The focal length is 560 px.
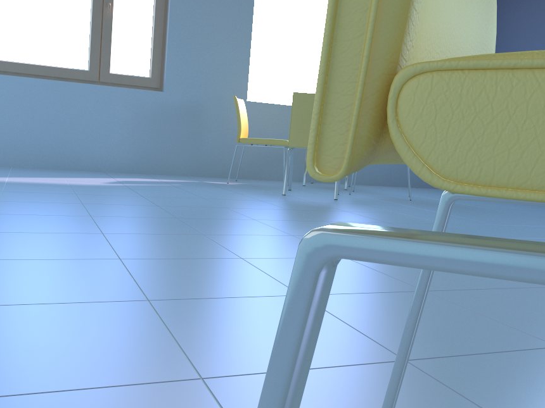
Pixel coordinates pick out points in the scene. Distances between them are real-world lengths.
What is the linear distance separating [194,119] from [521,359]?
417 cm

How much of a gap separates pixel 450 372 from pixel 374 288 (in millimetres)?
521

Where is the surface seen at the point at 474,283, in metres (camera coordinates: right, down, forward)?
(0.56, 0.22, 1.58)

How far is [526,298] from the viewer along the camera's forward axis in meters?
1.45

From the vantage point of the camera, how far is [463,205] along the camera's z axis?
4148 millimetres

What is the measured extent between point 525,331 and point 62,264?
1.07m

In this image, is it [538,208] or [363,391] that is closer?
[363,391]

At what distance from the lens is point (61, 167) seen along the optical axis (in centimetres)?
450

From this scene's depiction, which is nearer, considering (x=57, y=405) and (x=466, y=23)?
(x=466, y=23)

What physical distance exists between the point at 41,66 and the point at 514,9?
14.3 feet

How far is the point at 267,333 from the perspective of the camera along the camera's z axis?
40.1 inches

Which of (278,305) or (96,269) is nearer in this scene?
(278,305)

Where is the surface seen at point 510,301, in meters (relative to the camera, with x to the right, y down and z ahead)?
(0.59, 0.24, 1.41)

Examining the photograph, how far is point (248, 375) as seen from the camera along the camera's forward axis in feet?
2.72

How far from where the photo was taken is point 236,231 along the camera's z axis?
2.14 meters

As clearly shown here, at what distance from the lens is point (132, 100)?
4654 millimetres

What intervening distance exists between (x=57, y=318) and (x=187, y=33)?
4.14 meters

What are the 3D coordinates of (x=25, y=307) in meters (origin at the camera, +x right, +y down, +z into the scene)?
(-0.47, 0.19, 1.04)

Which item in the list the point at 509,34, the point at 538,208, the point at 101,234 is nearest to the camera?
the point at 101,234

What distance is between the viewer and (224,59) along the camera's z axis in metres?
4.93

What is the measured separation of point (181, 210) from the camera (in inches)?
102

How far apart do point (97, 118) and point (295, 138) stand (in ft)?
5.82

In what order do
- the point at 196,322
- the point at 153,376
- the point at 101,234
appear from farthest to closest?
1. the point at 101,234
2. the point at 196,322
3. the point at 153,376
